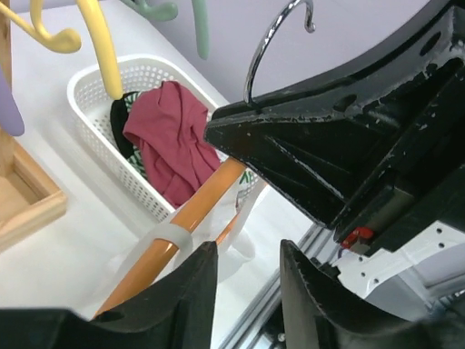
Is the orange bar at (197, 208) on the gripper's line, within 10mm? no
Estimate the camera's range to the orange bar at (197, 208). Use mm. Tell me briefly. The orange bar at (197, 208) sits 164mm from the camera.
